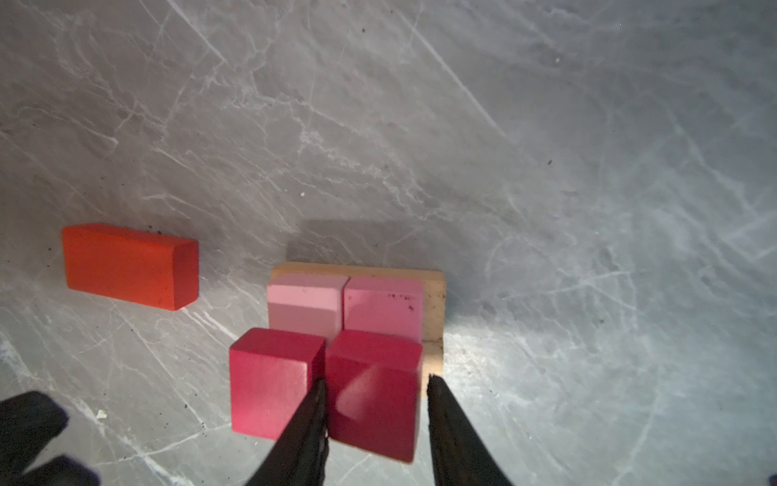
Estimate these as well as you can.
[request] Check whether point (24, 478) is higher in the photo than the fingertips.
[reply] no
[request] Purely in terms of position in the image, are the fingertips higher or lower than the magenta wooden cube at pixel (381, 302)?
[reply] lower
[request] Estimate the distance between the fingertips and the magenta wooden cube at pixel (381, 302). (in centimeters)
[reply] 2.8cm
